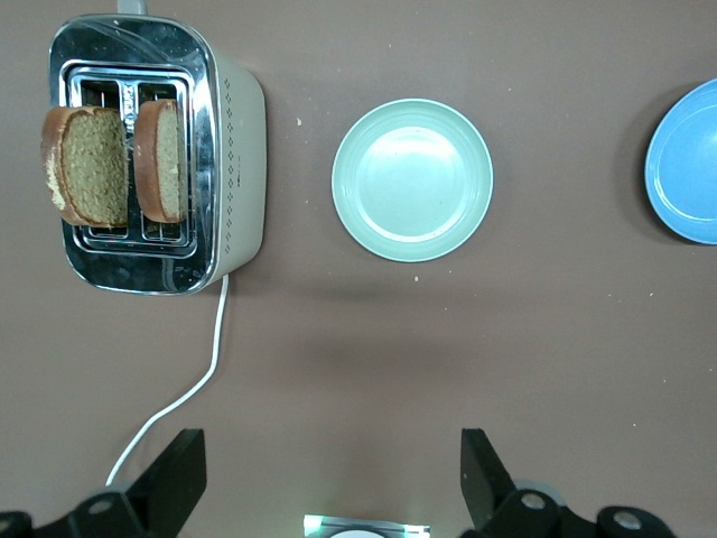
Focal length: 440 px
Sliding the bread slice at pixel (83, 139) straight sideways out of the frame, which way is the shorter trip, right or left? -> left
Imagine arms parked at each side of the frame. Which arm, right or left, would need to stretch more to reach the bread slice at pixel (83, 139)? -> right
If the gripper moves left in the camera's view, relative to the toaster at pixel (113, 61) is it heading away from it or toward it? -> toward it
